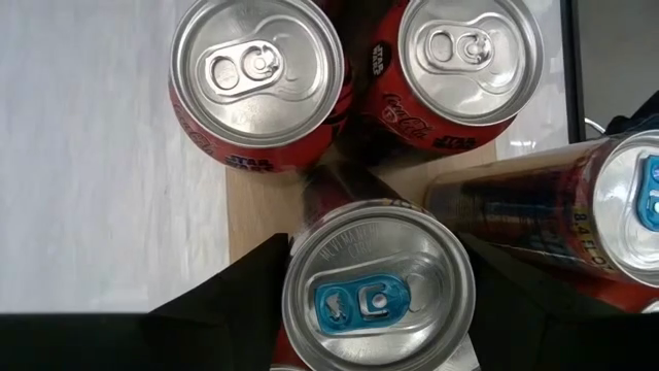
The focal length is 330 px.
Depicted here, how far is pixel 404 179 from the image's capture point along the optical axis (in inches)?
9.04

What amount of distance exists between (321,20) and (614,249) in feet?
0.418

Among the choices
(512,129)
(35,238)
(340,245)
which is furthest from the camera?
(512,129)

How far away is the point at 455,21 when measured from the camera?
11.9 cm

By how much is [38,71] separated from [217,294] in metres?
0.296

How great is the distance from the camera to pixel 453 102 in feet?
0.381

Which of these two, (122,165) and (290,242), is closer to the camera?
(290,242)

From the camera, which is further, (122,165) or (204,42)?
(122,165)

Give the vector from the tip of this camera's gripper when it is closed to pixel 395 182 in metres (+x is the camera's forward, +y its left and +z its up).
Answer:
(0.118, -0.033, 0.023)

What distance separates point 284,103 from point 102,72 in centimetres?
23.1

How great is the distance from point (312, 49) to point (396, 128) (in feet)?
0.136

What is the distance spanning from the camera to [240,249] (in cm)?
22.9

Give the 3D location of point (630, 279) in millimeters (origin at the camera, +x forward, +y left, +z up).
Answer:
(118, -107, -33)

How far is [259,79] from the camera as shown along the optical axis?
0.346ft

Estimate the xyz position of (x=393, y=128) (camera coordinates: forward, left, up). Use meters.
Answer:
(0.126, -0.023, 0.023)

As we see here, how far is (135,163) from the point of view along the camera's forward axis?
10.17 inches

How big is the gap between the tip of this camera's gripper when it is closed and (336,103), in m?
0.048

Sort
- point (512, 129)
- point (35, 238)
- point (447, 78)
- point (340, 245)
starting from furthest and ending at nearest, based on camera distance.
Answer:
point (512, 129) > point (35, 238) > point (447, 78) > point (340, 245)

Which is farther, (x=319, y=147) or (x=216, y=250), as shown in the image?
(x=216, y=250)

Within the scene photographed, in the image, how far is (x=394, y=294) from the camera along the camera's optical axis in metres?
0.084

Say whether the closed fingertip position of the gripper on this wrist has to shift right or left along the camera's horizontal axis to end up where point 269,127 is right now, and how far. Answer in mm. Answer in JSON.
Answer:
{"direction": "left", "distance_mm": 30}

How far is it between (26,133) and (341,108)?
0.271 metres

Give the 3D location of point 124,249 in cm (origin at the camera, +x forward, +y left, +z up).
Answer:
(25.5, 16.0, -4.7)

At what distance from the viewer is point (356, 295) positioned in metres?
0.084

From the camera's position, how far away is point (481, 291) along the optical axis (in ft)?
0.273

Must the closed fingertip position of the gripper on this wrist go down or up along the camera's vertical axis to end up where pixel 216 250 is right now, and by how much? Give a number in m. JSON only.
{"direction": "down", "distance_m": 0.030}

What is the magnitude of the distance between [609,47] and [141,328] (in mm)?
435
